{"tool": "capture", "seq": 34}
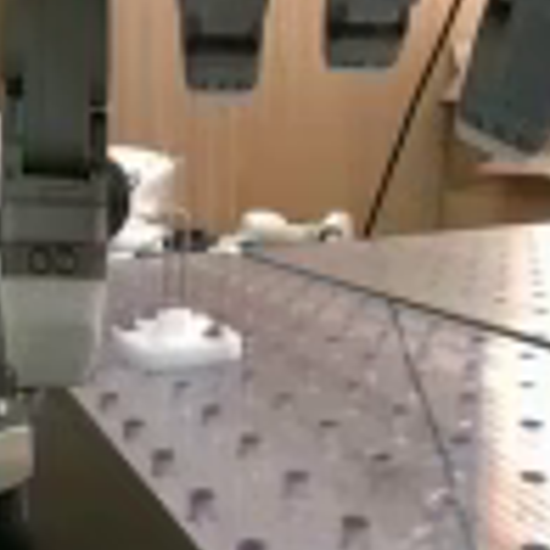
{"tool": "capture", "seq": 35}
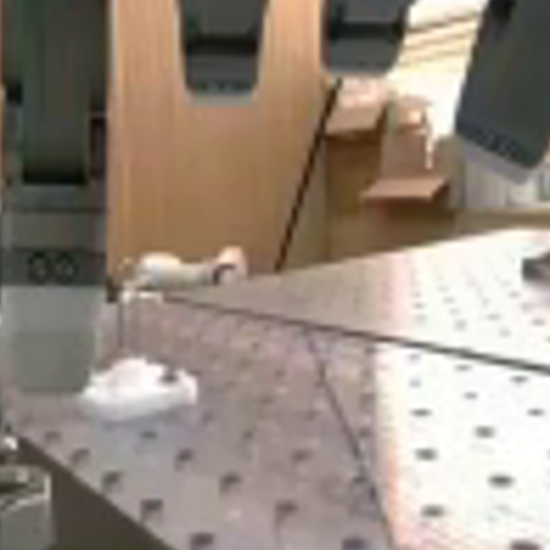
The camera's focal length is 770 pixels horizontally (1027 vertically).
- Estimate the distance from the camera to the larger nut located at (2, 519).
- In this image, the depth of the larger nut located at (2, 519) is roughly 129 millimetres.
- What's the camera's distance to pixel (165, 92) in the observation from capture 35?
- The estimated depth of pixel (165, 92) in the observation from capture 35 from the camera is 2988 millimetres.
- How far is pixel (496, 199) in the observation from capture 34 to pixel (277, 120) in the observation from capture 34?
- The real-world distance between pixel (496, 199) in the observation from capture 34 and pixel (277, 120) in the observation from capture 34 is approximately 933 millimetres.
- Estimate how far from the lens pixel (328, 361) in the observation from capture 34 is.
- Pixel (328, 361) in the observation from capture 34 has a depth from the camera of 281 millimetres.
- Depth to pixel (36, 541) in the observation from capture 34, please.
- The distance between the lens and pixel (36, 541) in the observation from capture 34 is 138 millimetres.
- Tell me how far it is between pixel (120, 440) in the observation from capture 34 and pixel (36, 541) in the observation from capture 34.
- The segment joining pixel (120, 440) in the observation from capture 34 and pixel (36, 541) in the observation from capture 34 has a length of 69 millimetres.
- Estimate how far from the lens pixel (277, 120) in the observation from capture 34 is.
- The camera sees pixel (277, 120) in the observation from capture 34 at a depth of 3021 millimetres.
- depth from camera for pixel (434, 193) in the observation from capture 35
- The camera is separated from pixel (434, 193) in the observation from capture 35 by 2981 millimetres.
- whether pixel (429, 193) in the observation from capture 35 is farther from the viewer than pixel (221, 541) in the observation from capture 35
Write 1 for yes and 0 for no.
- 1
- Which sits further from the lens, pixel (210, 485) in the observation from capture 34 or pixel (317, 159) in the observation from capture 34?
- Of pixel (317, 159) in the observation from capture 34 and pixel (210, 485) in the observation from capture 34, the one sitting further away is pixel (317, 159) in the observation from capture 34.
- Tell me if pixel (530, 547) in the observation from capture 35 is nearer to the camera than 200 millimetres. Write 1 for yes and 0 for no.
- 1
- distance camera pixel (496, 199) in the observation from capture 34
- From where the picture was taken, pixel (496, 199) in the observation from capture 34 is about 3257 millimetres away.
